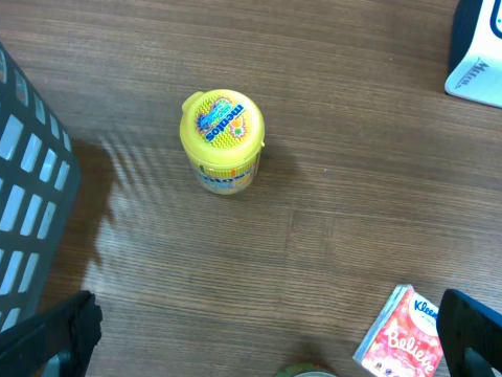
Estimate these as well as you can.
the red packet at 400,352 z-depth: 25.3 cm
the can at 221,120 span across: 5.4 cm
distance from camera to the can at 221,120: 22.1 cm
Distance (the red packet at 400,352, the can at 221,120): 21.3 cm
